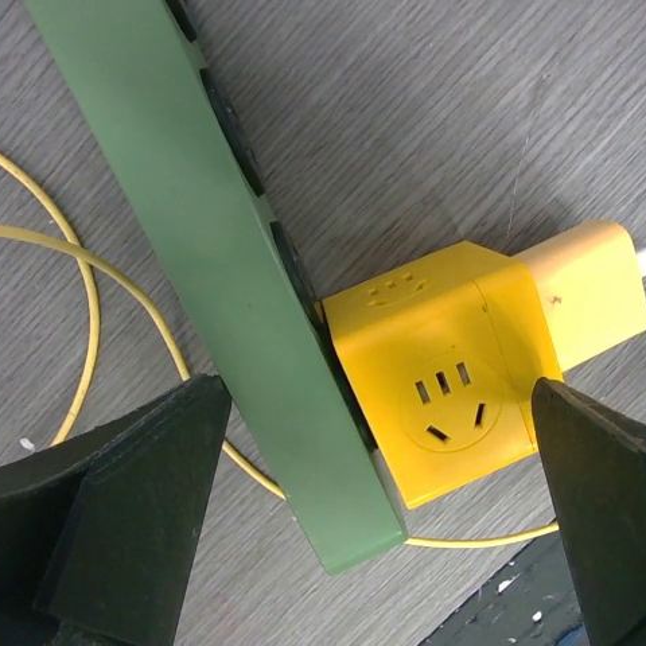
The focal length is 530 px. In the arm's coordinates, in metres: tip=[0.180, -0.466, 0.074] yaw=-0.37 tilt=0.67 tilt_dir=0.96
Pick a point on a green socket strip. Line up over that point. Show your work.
Green socket strip: pixel (158, 113)
Spot straight below the gripper: (379, 390)
Offset right in the image ≈ -0.053 m
Offset up in the image ≈ 0.073 m
Image right, in the arm's axes = (cos(yaw), sin(yaw)) = (cos(-0.37), sin(-0.37)) = (0.932, -0.362)
Image up, in the arm's axes = (-sin(yaw), cos(yaw)) = (0.362, 0.932)
Move = offset right * image right + offset up * image up = -0.053 * (0.932, -0.362) + 0.073 * (0.362, 0.932) = (-0.023, 0.087) m
New position = tip + move = (0.180, -0.466) + (-0.023, 0.087) = (0.157, -0.379) m
Distance to move = sqrt((-0.023)^2 + 0.087^2) = 0.090 m
Lined up before moving (within 0.02 m)? 0.090 >= 0.02, so no
